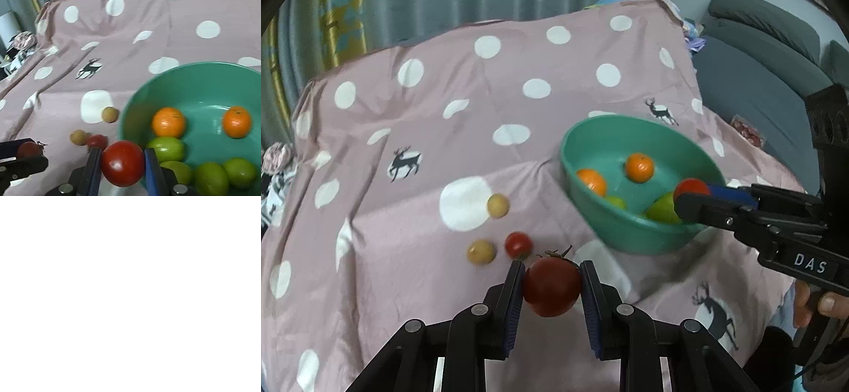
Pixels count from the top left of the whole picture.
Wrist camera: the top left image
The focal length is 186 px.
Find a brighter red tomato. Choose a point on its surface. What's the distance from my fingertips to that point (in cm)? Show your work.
Where the fingertips would meet: pixel (126, 158), depth ≈ 12.9 cm
Brighter red tomato: pixel (123, 163), depth ≈ 10.4 cm
Forward = object depth - fingertip depth = 10.4 - 12.9 = -2.5 cm
Right of the fingertips ≈ -0.2 cm
Down from the fingertips ≈ -0.4 cm
Total distance = √(forward² + right² + down²) = √((-2.5)² + (-0.2)² + (-0.4)²) = 2.5 cm
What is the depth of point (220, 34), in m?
0.428
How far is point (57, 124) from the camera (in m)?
0.357
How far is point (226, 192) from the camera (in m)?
0.158
